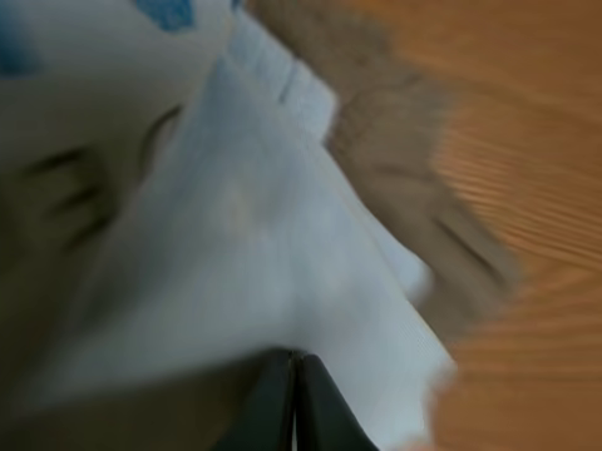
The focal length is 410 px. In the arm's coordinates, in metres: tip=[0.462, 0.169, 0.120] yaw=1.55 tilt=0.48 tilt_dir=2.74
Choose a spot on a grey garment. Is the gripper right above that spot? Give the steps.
Grey garment: at (376, 160)
Spot straight below the gripper: (252, 288)
Offset right in the image: about 0.068 m
Offset up in the image: about 0.069 m
Image right, in the arm's axes = (cos(yaw), sin(yaw)) = (cos(1.55), sin(1.55)) = (0.021, 1.000)
Image up, in the arm's axes = (-sin(yaw), cos(yaw)) = (-1.000, 0.021)
Move = offset right * image right + offset up * image up = 0.068 * (0.021, 1.000) + 0.069 * (-1.000, 0.021) = (-0.068, 0.069) m
Target = tip + move = (0.462, 0.169) + (-0.068, 0.069) = (0.394, 0.238) m
Length of the move = sqrt((-0.068)^2 + 0.069^2) = 0.097 m
Lined up (within 0.02 m)? 0.097 >= 0.02, so no
